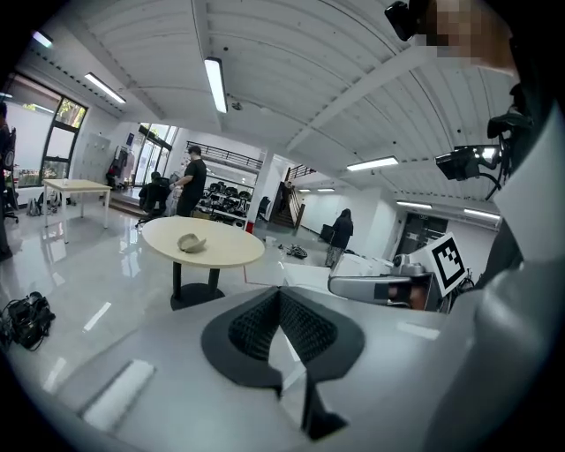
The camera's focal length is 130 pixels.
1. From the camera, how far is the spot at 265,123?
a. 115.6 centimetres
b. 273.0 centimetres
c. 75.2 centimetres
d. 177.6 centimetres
b.
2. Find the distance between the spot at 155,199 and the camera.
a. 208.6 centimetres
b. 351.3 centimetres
a.
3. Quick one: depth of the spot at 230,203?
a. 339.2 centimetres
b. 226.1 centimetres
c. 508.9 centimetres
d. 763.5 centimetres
a.
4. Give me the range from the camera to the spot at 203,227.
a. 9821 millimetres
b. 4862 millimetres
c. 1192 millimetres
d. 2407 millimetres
c.
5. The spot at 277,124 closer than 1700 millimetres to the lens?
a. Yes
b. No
b.
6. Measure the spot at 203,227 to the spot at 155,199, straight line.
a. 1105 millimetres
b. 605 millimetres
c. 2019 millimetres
c.
